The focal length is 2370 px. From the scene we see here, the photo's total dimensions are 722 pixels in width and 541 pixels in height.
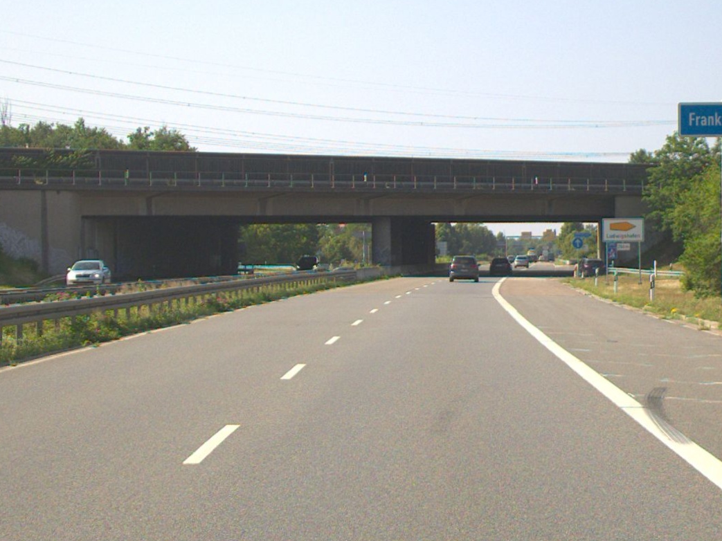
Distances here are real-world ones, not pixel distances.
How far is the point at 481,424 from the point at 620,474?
15.1 ft

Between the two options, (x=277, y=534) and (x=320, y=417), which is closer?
(x=277, y=534)

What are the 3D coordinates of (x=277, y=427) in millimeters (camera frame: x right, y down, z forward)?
(-725, 1356, 20561)

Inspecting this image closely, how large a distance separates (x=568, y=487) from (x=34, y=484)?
11.4ft

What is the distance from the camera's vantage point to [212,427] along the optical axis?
20.6 meters

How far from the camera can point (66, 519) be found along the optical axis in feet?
44.3

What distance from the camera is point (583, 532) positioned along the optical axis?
12.9 metres

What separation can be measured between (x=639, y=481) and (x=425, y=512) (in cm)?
238

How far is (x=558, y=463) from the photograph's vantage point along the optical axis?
17289 millimetres

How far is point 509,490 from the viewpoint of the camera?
1521 cm

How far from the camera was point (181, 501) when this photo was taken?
47.6ft

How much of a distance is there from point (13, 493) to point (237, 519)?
6.51ft

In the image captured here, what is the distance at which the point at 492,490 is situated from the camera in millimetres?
15226

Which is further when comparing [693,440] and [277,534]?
[693,440]

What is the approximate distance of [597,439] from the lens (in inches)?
757

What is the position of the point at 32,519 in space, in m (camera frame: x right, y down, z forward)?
(-1.86, 1.40, 13.47)

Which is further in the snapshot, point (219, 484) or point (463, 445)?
point (463, 445)

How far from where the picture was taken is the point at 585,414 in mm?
22612

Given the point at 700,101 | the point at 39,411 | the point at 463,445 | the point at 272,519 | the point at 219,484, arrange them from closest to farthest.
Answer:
the point at 272,519 < the point at 219,484 < the point at 463,445 < the point at 39,411 < the point at 700,101

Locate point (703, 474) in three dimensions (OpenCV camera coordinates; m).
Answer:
(2.37, 1.41, 16.37)

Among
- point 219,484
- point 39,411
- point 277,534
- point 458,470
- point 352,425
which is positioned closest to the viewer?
point 277,534

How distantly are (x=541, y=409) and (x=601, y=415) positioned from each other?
32.0 inches

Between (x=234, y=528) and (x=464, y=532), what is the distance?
4.14 ft
